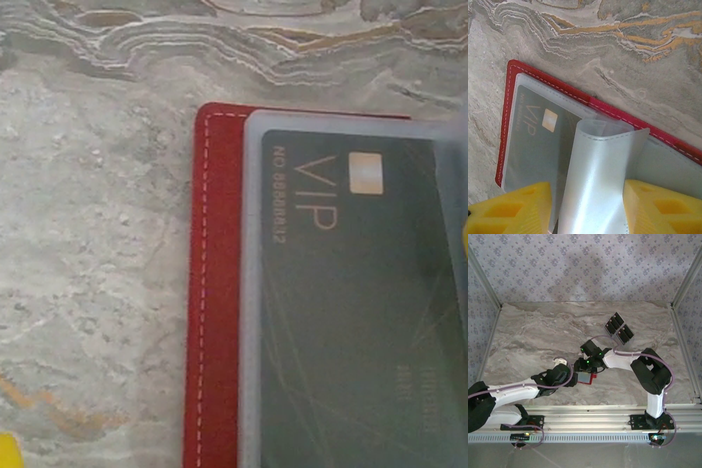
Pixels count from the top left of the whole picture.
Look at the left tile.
the card holder at (215, 328) left/right of gripper ... Left
Euclidean distance to the dark card marked VIP at (373, 328) from fingertips ... 44 mm
TCP to the card holder at (215, 328) along tool axis ... 41 mm
vertical TCP jog to the card holder at (215, 328) in wrist frame ... Up 1 mm
